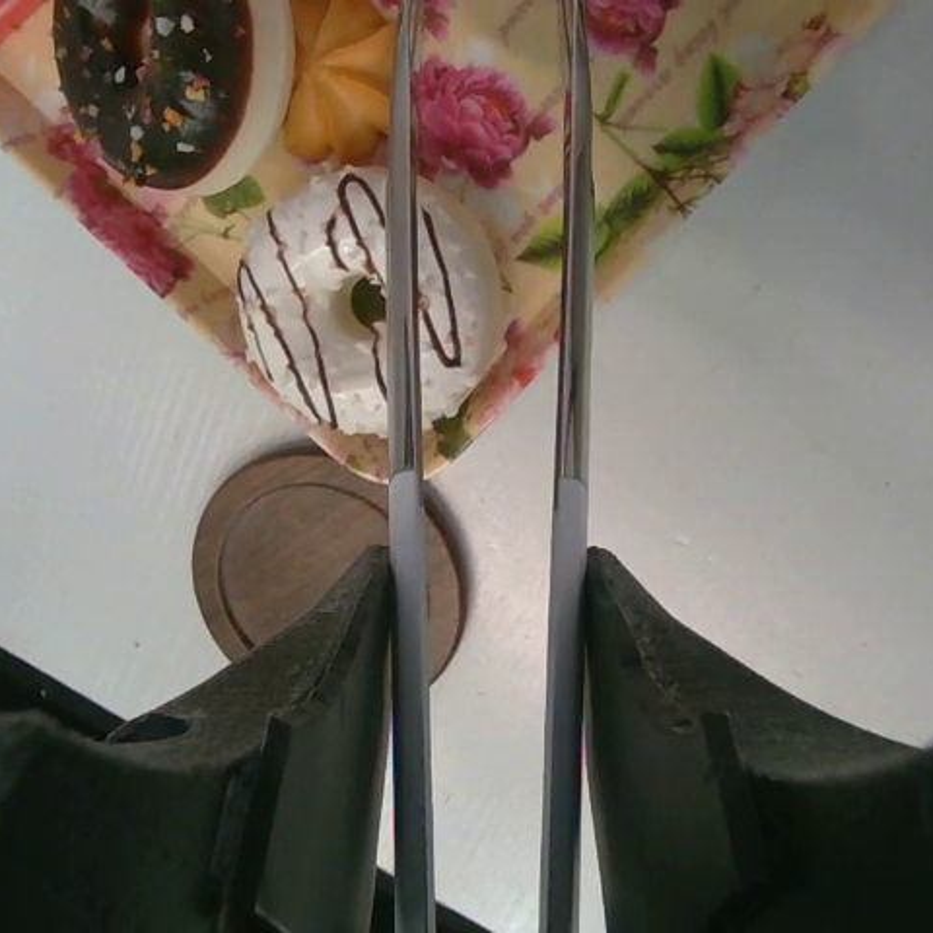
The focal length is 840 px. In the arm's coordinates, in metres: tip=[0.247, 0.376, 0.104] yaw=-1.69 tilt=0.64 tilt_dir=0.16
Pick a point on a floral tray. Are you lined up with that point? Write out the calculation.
Floral tray: pixel (708, 67)
Going straight down, the gripper lands at: (558, 434)
Gap right in the picture ≈ 0.035 m
Gap up in the picture ≈ 0.096 m
Picture right, in the arm's axes = (cos(yaw), sin(yaw)) = (cos(-1.69), sin(-1.69)) = (-0.119, -0.993)
Picture up, in the arm's axes = (-sin(yaw), cos(yaw)) = (0.993, -0.119)
Move = gap right * picture right + gap up * picture up = 0.035 * (-0.119, -0.993) + 0.096 * (0.993, -0.119) = (0.091, -0.046) m
New position = tip + move = (0.247, 0.376) + (0.091, -0.046) = (0.338, 0.330) m
Length of the move = sqrt(0.091^2 + (-0.046)^2) = 0.102 m
Lined up (within 0.02 m)? 0.102 >= 0.02, so no
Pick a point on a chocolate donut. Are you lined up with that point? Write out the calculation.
Chocolate donut: pixel (152, 57)
Going straight down, the gripper lands at: (558, 434)
Gap right in the picture ≈ -0.088 m
Gap up in the picture ≈ 0.094 m
Picture right, in the arm's axes = (cos(yaw), sin(yaw)) = (cos(-1.69), sin(-1.69)) = (-0.119, -0.993)
Picture up, in the arm's axes = (-sin(yaw), cos(yaw)) = (0.993, -0.119)
Move = gap right * picture right + gap up * picture up = -0.088 * (-0.119, -0.993) + 0.094 * (0.993, -0.119) = (0.104, 0.076) m
New position = tip + move = (0.247, 0.376) + (0.104, 0.076) = (0.351, 0.452) m
Length of the move = sqrt(0.104^2 + 0.076^2) = 0.129 m
Lined up (within 0.02 m)? 0.129 >= 0.02, so no
